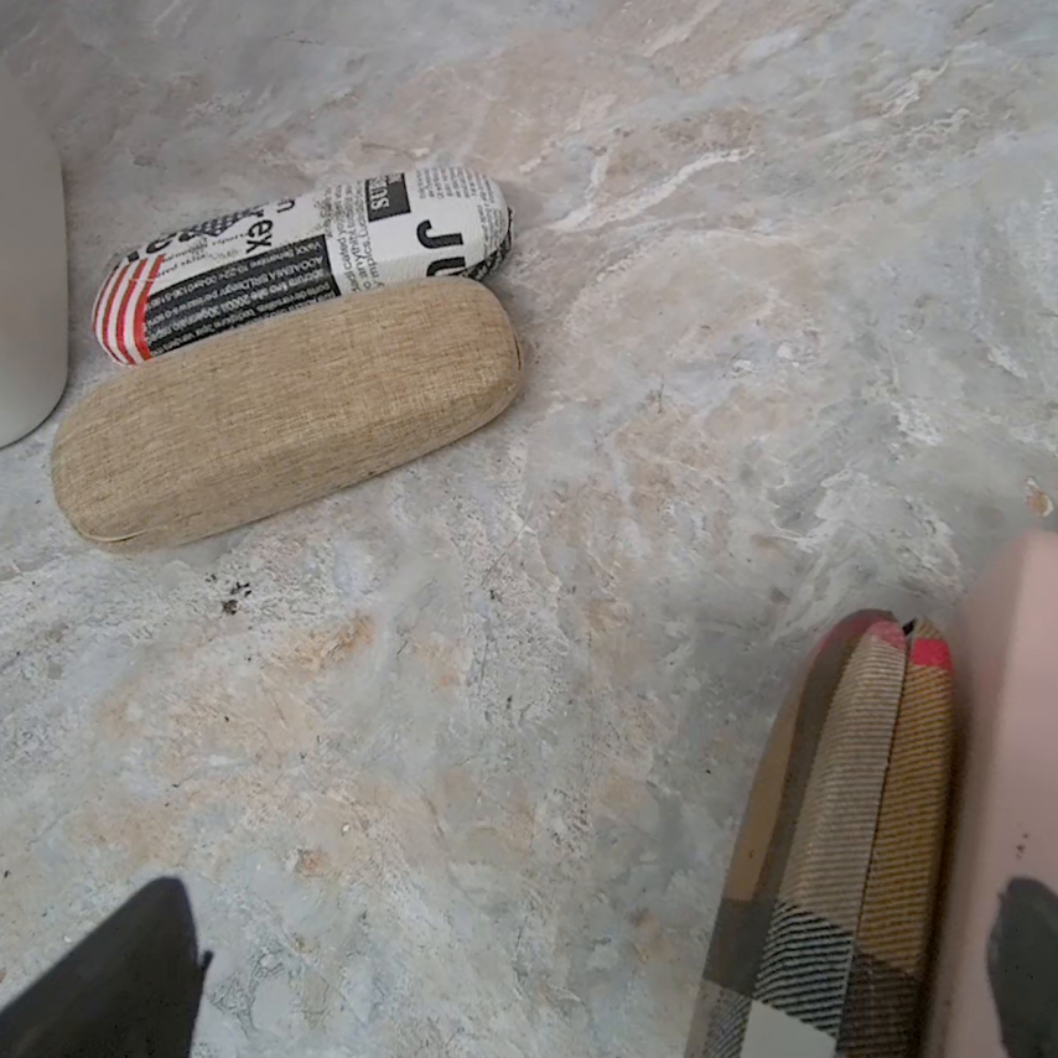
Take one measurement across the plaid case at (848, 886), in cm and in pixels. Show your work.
Physical size ≈ 4.1 cm
Opposite edges: (731, 867), (937, 901)
Size in the image = sqrt((937 - 731)^2 + (901 - 867)^2) = 209 px
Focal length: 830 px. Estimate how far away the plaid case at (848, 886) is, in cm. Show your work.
Distance from the camera = focal length * physical size / size in the image = 830 * 4.1 / 209 = 16.3 cm
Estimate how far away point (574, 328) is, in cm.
32.6
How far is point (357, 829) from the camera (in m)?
0.24
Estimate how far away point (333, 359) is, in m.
0.28
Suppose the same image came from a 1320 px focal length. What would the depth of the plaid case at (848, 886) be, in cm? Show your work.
Distance from the camera = focal length * physical size / size in the image = 1320 * 4.1 / 209 = 25.9 cm
